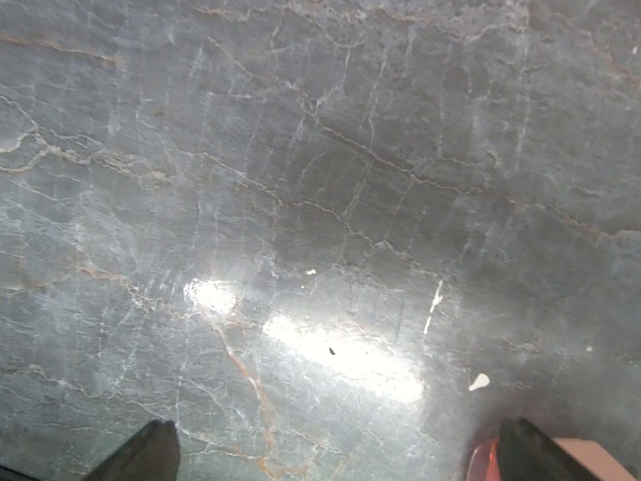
(1) From the camera, how far is point column 440, row 255? [metres] Digits only.
Solution: 0.156
(2) Give the depth of point column 371, row 137 relative to the camera. [metres] Digits only.
Solution: 0.147
(3) What's the camera's distance to point column 103, row 101? [metres] Digits only.
Solution: 0.145
